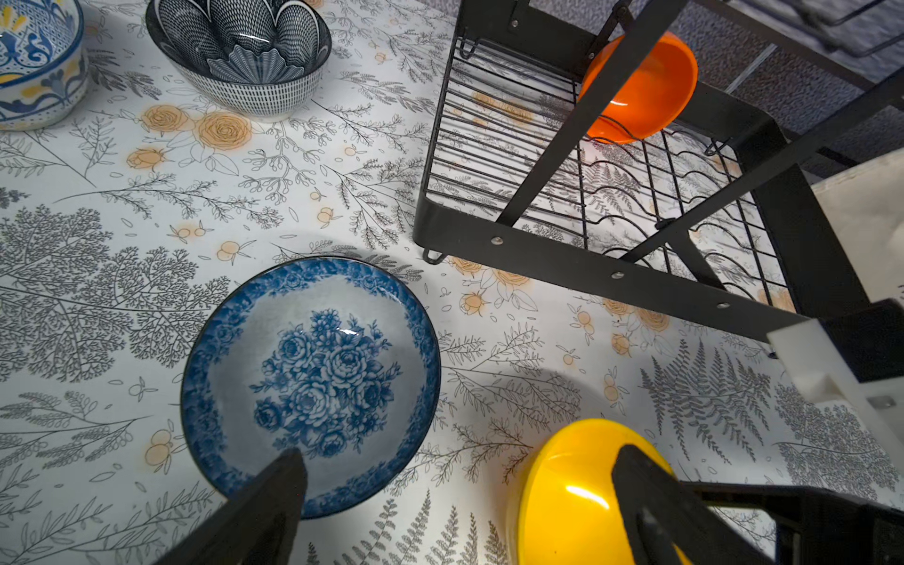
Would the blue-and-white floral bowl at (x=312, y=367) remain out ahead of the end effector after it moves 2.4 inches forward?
yes
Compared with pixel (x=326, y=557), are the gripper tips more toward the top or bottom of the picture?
top
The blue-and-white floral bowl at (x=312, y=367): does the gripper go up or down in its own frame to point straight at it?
down
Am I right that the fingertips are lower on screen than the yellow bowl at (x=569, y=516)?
no
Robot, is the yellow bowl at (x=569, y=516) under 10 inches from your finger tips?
yes
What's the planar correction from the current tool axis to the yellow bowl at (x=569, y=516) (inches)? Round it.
right 3; down 5
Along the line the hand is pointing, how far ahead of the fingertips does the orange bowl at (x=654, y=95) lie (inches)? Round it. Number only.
13
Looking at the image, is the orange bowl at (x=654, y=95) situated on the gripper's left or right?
right
